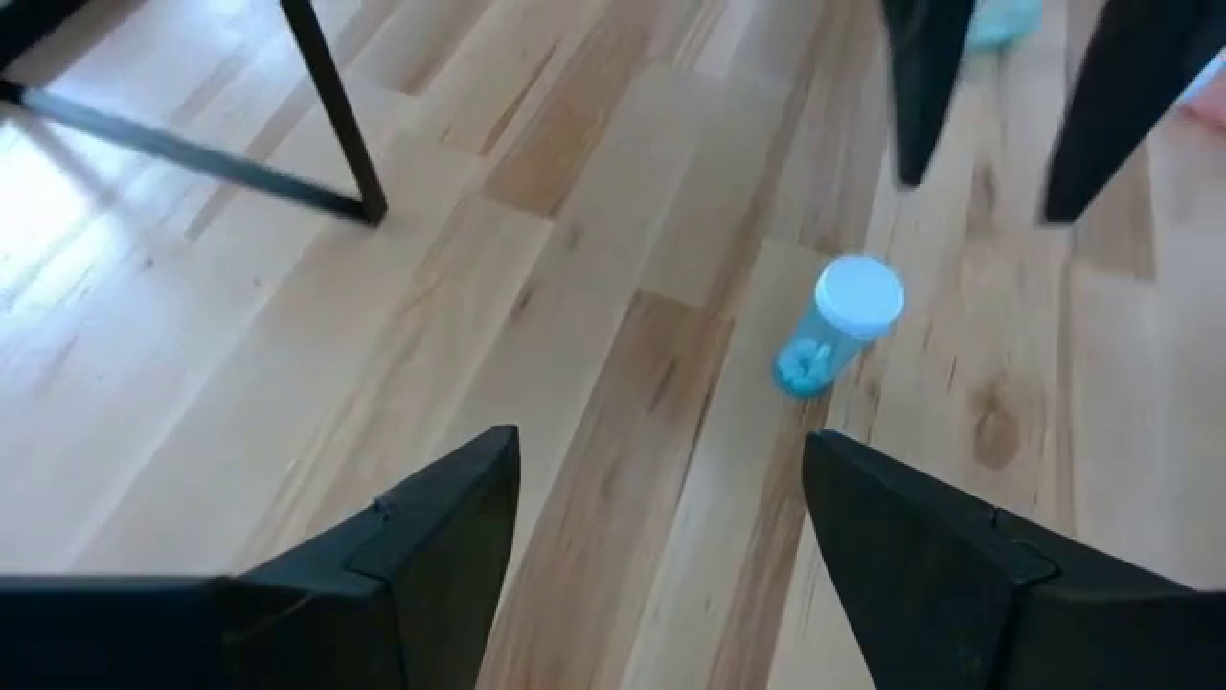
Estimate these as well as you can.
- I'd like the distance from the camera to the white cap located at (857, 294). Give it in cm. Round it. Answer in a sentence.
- The estimated depth of the white cap located at (857, 294) from the camera is 19 cm.
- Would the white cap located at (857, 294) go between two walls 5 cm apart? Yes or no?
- Yes.
